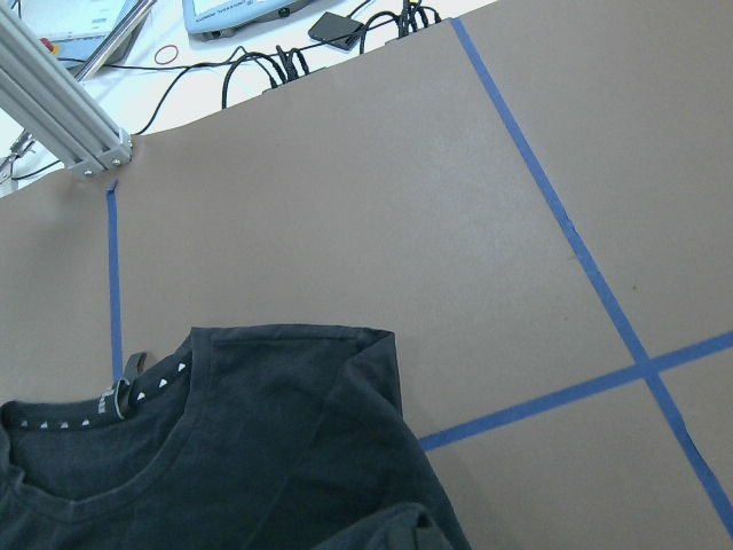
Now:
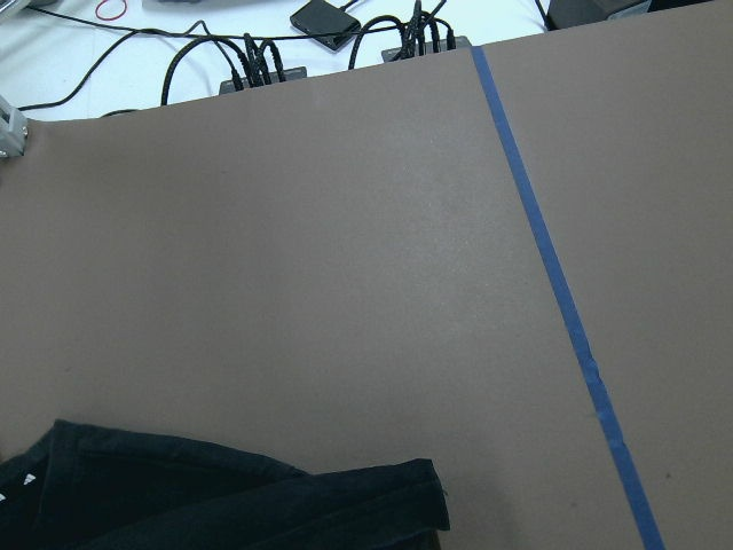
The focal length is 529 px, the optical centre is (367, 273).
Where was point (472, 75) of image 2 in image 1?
[454, 39]
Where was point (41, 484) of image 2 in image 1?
[190, 368]
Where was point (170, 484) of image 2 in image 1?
[276, 354]
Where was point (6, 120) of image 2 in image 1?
[117, 136]
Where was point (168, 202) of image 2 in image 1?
[242, 174]
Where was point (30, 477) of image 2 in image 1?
[181, 365]
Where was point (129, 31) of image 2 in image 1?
[184, 68]
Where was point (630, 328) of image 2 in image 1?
[596, 194]
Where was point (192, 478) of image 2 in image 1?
[292, 347]
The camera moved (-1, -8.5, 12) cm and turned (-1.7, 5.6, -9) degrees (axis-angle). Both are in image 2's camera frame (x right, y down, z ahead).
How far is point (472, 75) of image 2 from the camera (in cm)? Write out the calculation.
Match in image 1: (454, 39)
Lens distortion: small
Without the rotation = (454, 39) rotated by (1.7, -5.6, 9) degrees = (439, 36)
Shift in y = 36 − 75 = -39 px
Pixels from centre = 36 − 273 = -237 px
Depth = (focal length × move down − pixels from centre × move ahead) / shift = (529 × (-8.5) − (-237) × 12) / (-39) = (-4496.5 − (-2844)) / (-39) = -1652.5 / (-39) = 42.4 cm
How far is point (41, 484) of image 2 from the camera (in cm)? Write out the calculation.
Match in image 1: (190, 368)
Lens distortion: small
Without the rotation = (190, 368) rotated by (1.7, -5.6, 9) degrees = (119, 321)
Shift in y = 321 − 484 = -163 px
Pixels from centre = 321 − 273 = 48 px
Depth = (focal length × move down − pixels from centre × move ahead) / shift = (529 × (-8.5) − 48 × 12) / (-163) = (-4496.5 − 576) / (-163) = -5072.5 / (-163) = 31.1 cm
